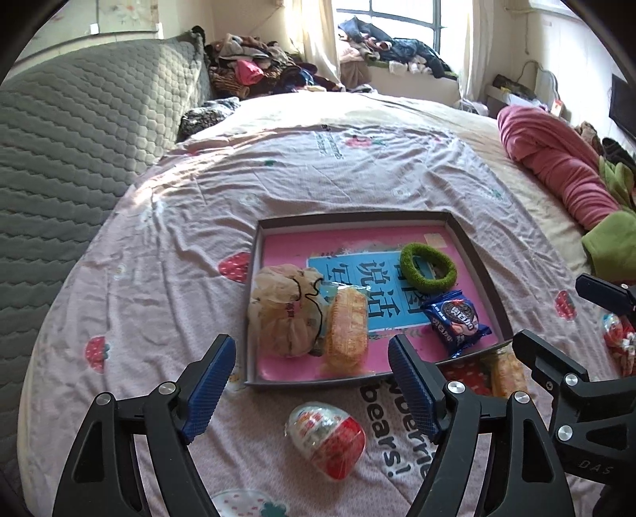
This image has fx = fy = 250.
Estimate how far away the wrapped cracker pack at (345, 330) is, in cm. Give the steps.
Actual size ≈ 4.1 cm
Endpoints: (327, 329), (367, 332)
Size in the image = sqrt((367 - 327)^2 + (332 - 329)^2) = 40 px
Depth = focal length * actual size / size in the image = 250 * 4.1 / 40 = 25.6 cm
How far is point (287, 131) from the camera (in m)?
0.64
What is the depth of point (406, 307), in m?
0.28
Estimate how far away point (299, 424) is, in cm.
17.8
